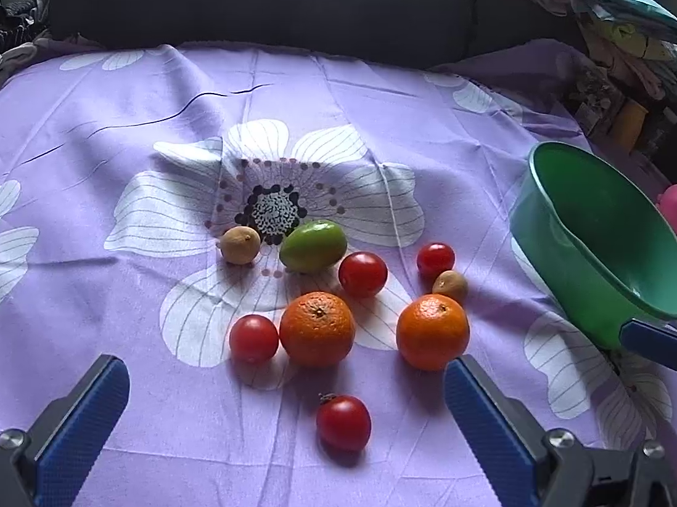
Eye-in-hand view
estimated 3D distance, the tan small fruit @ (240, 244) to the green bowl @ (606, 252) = 372mm
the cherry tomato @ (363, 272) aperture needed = 32mm
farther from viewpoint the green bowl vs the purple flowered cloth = The green bowl
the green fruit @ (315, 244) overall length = 45mm
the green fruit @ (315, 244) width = 32mm
